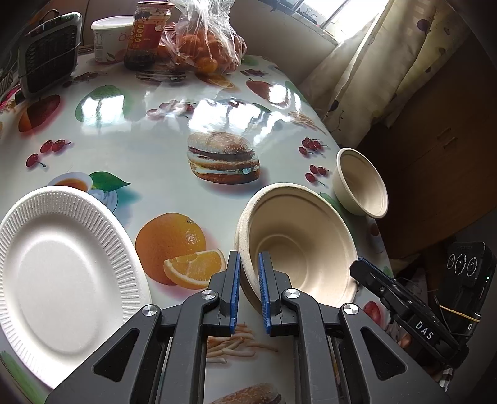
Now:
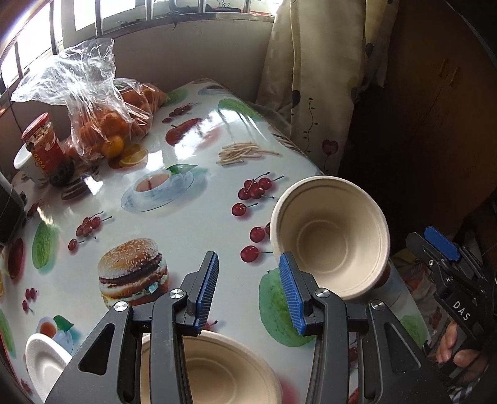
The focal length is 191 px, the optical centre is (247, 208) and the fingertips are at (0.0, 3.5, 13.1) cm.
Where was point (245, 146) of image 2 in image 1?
[306, 118]
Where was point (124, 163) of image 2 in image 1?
[212, 82]
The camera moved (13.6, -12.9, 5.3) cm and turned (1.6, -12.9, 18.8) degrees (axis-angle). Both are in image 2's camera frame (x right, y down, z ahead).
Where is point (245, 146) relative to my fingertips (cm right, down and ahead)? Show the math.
In image 1: (306, 118)
Lens distortion: significant, but it mostly cancels in the depth
Without the rotation = (306, 118) rotated by (-1.6, 12.9, -18.8) degrees = (320, 95)
Parallax in x = 320 − 245 = 75 px
Pixels from centre = 320 − 247 = 73 px
Depth = (focal length × move right − pixels from centre × move ahead) / parallax = (191 × 13.6 − 73 × 5.3) / 75 = (2597.6 − 386.9) / 75 = 2210.7 / 75 = 29.5 cm
Right of the camera ≈ -0.2 cm
Down from the camera ≈ -9.9 cm
Offset = (right, down, depth) − fingertips = (-0.2, -9.9, 29.5) − (0.0, 3.5, 13.1) = (-0.2, -13.4, 16.4) cm
Would the fingertips close on that exact spot? no
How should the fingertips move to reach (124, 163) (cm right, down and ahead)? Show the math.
In image 1: (212, 82)
Lens distortion: too large to triangulate
Depth by eye ≈ 26.1 cm
Right of the camera ≈ -20.3 cm
Down from the camera ≈ -7.4 cm
Offset = (right, down, depth) − fingertips = (-20.3, -7.4, 26.1) − (0.0, 3.5, 13.1) = (-20.3, -10.9, 13.0) cm
Would the fingertips close on that exact spot? no
